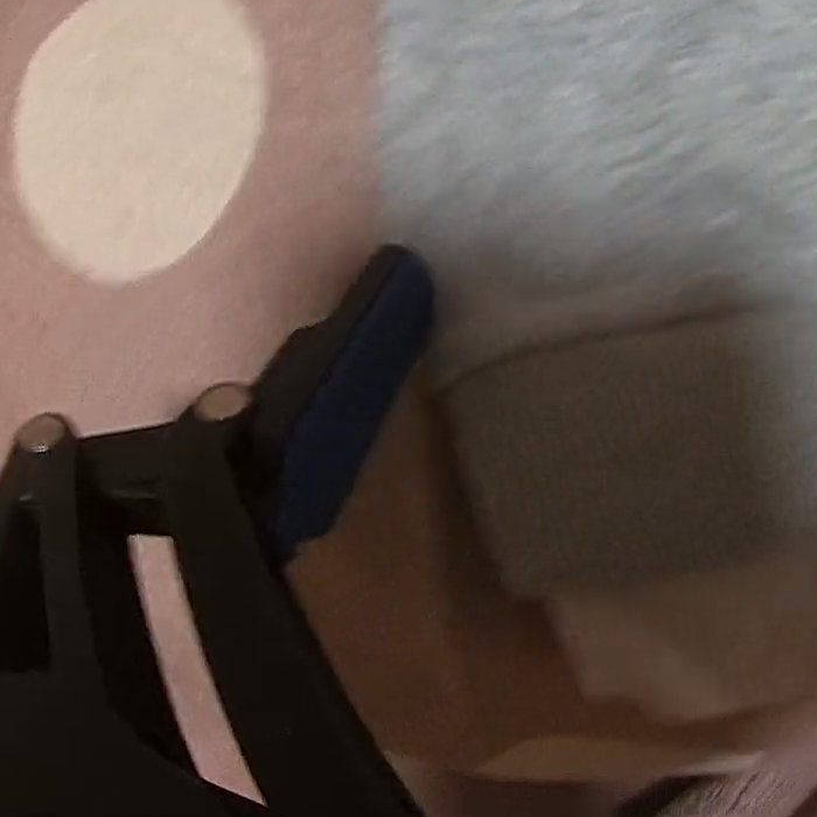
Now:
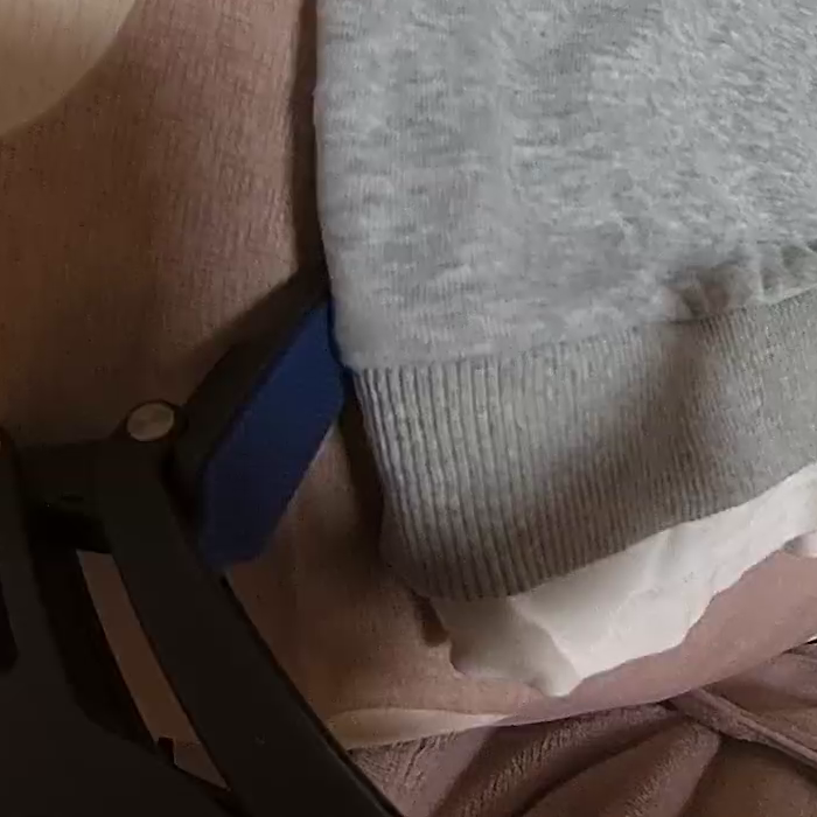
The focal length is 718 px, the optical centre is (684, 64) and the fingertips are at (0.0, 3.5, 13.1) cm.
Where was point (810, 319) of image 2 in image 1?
out of view
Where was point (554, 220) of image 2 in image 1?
[651, 235]
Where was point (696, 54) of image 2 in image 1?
[816, 20]
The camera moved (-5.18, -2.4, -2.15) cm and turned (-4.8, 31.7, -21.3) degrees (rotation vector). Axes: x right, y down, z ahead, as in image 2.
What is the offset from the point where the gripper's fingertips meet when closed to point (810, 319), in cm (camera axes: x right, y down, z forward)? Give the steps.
Same point in image 1: out of view, so can't triangulate
Depth: about 15.5 cm
Right of the camera: about 2.9 cm
Down from the camera: about 5.8 cm
Offset = (right, down, depth) - fingertips = (2.9, 5.8, 15.5) - (0.0, 3.5, 13.1) = (2.9, 2.3, 2.4) cm
Is that point where the fingertips would close? no
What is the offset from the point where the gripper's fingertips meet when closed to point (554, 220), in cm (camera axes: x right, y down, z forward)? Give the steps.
Same point in image 1: (651, 235)
Lens distortion: small
With the camera's turn undone = (651, 235) rotated by (4.8, -31.7, 21.3) degrees = (140, 90)
Parallax in x = 140 - 554 = -414 px
Pixels from centre = 140 - 684 = -544 px
Depth = (focal length * move right - pixels from centre * move ahead) / parallax = (718 * (-5.18) - (-544) * (-2.15)) / (-414) = (-3719.24 - 1169.6) / (-414) = -4888.84 / (-414) = 11.8 cm
Right of the camera = (x - centre x) * depth / focal length = (554 - 684) * 11.8 / 718 = -2.1 cm
Down from the camera = (y - centre y) * depth / focal length = (220 - 64) * 11.8 / 718 = 2.6 cm
Offset = (right, down, depth) - fingertips = (-2.1, 2.6, 11.8) - (0.0, 3.5, 13.1) = (-2.1, -0.9, -1.3) cm
Is that point where the fingertips would close? maybe
